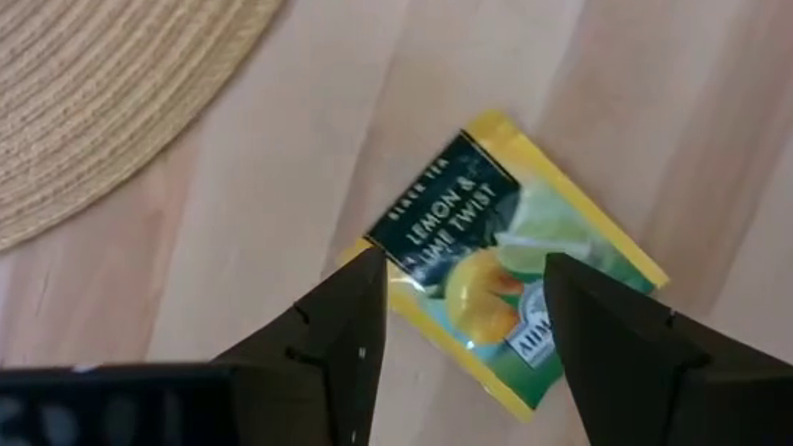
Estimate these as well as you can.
Q1. Is the yellow-green lemon tea sachet at (520, 250) leftward or rightward of the gripper?
A) left
B) right
A1. B

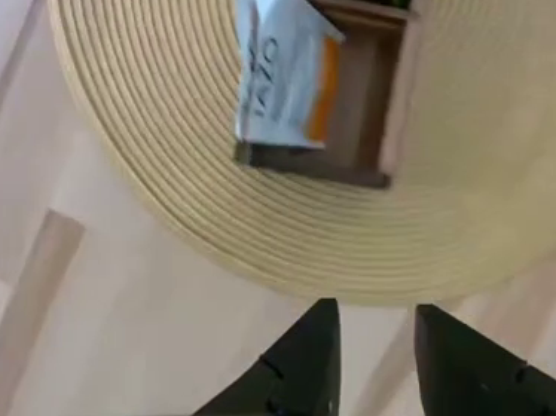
Q2. Is the white-and-orange tea sachet at (281, 69) leftward or rightward of the gripper?
A) right
B) left
A2. B

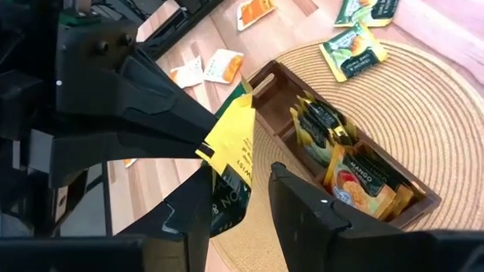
Q3. Is the tray at (418, 186) leftward or rightward of the gripper?
A) left
B) right
A3. B

